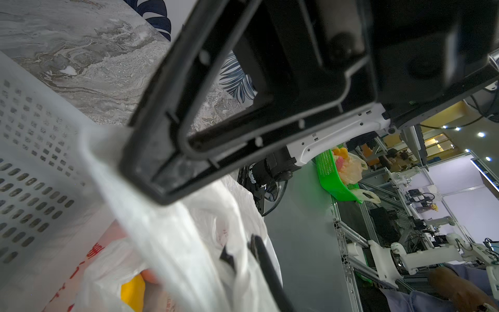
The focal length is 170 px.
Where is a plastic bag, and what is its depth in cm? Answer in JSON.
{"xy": [354, 165], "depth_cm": 86.4}
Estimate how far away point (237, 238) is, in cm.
8.4
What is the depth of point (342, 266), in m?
0.653
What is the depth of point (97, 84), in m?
0.332
